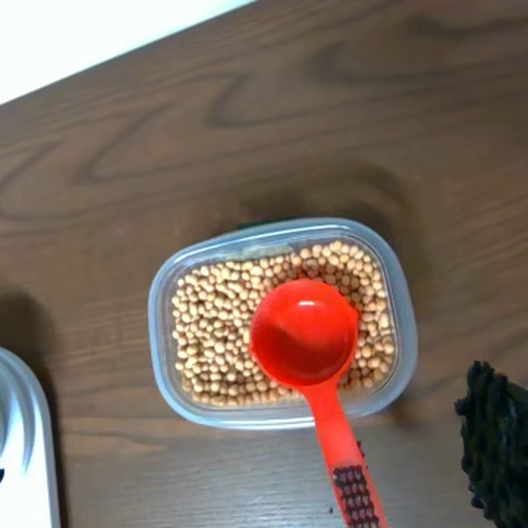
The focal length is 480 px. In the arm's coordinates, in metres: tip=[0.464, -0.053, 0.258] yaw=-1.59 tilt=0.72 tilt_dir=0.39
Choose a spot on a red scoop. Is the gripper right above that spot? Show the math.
Red scoop: pixel (305, 324)
Where the gripper would land: (321, 392)
Offset right in the image ≈ -0.010 m
Offset up in the image ≈ 0.040 m
Image right, in the arm's axes = (cos(yaw), sin(yaw)) = (cos(-1.59), sin(-1.59)) = (-0.019, -1.000)
Image up, in the arm's axes = (-sin(yaw), cos(yaw)) = (1.000, -0.019)
Move = offset right × image right + offset up × image up = -0.010 × (-0.019, -1.000) + 0.040 × (1.000, -0.019) = (0.040, 0.009) m
Target = tip + move = (0.464, -0.053) + (0.040, 0.009) = (0.504, -0.044) m
Length of the move = √(0.040² + 0.009²) = 0.041 m
Lined up (within 0.02 m)? 0.041 ≥ 0.02, so no
